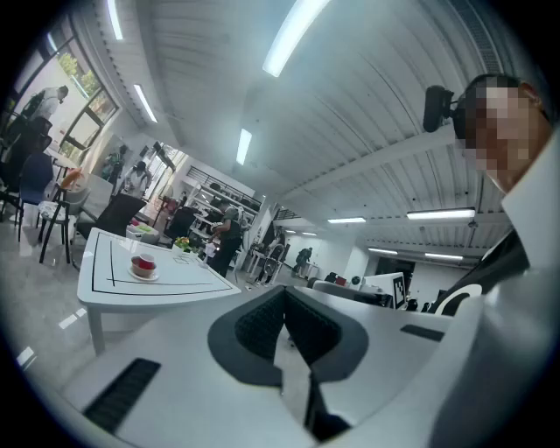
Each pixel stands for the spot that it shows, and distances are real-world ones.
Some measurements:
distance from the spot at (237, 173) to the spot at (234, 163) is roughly fifty-five centimetres
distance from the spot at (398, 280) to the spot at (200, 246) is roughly two hundred ninety-nine centimetres
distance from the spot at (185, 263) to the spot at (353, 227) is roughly four hundred eighty-nine centimetres
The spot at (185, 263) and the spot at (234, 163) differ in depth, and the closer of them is the spot at (185, 263).
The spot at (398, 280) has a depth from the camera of seventeen centimetres.
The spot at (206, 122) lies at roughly two hundred eighteen centimetres from the camera.
